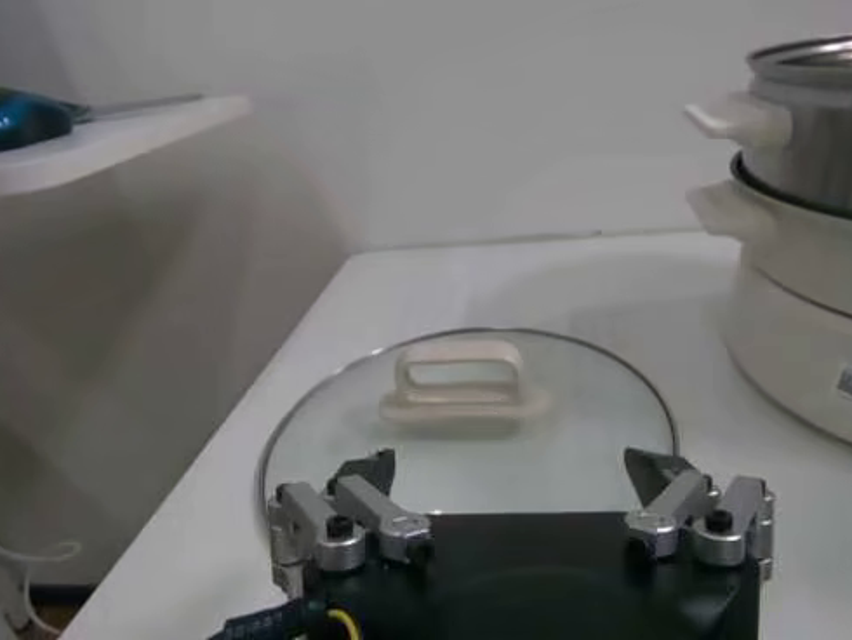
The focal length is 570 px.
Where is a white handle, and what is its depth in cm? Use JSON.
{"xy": [741, 119], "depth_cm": 33.2}
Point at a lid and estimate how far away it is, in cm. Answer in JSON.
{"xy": [508, 413], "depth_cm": 37.8}
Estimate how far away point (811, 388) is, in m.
0.359
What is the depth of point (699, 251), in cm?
64.6
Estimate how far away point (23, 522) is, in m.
1.060
